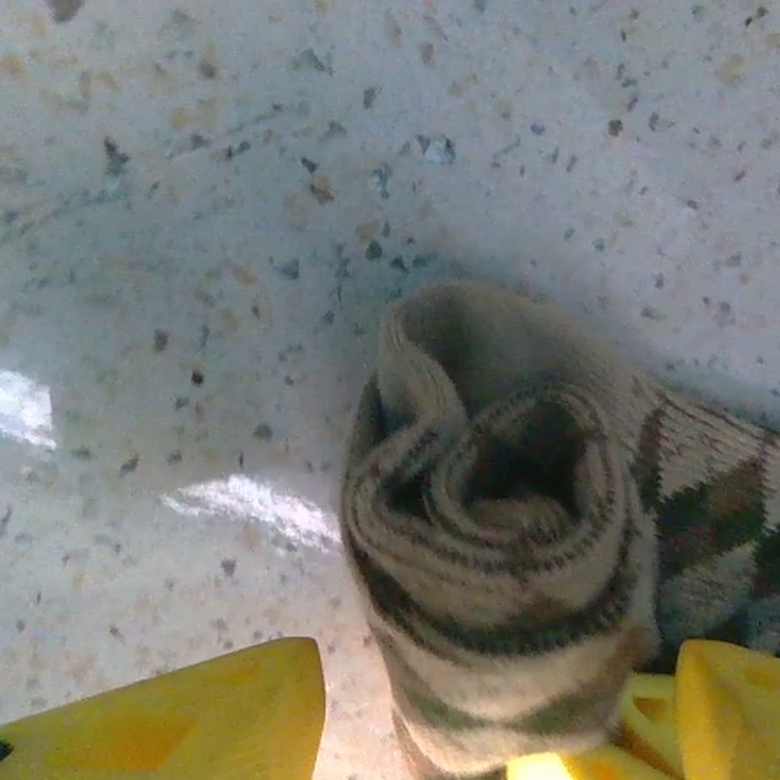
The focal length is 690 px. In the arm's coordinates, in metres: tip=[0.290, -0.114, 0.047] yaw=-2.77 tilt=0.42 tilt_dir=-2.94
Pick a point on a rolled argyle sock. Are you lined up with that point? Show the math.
Rolled argyle sock: pixel (506, 513)
Where the gripper would land: (497, 676)
Gap right in the image ≈ 0.006 m
Gap up in the image ≈ 0.018 m
Image right, in the arm's axes = (cos(yaw), sin(yaw)) = (cos(-2.77), sin(-2.77)) = (-0.932, -0.363)
Image up, in the arm's axes = (-sin(yaw), cos(yaw)) = (0.363, -0.932)
Move = gap right × image right + gap up × image up = 0.006 × (-0.932, -0.363) + 0.018 × (0.363, -0.932) = (0.001, -0.019) m
Target = tip + move = (0.290, -0.114) + (0.001, -0.019) = (0.291, -0.133) m
Length of the move = √(0.001² + (-0.019)²) = 0.019 m
Lined up (within 0.02 m)? 0.019 < 0.02, so yes
